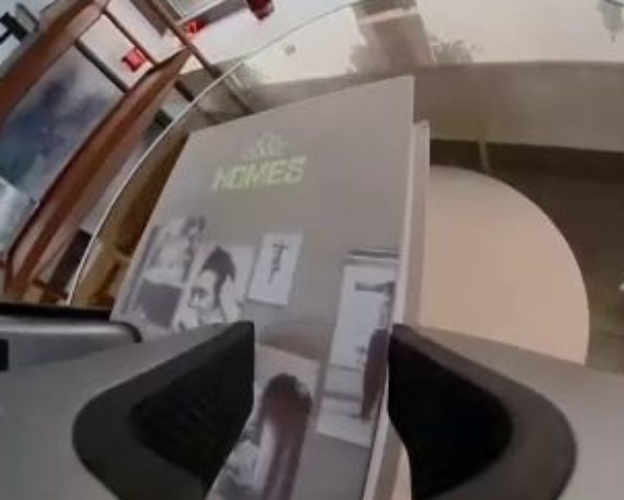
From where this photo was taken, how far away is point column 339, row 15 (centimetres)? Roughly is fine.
roughly 31 centimetres
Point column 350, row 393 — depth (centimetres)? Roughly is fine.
roughly 10 centimetres
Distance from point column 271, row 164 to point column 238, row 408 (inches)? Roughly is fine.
roughly 4 inches
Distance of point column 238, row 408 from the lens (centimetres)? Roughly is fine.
roughly 10 centimetres
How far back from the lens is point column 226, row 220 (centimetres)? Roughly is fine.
roughly 13 centimetres
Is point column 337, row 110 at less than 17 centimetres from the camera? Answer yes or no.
yes
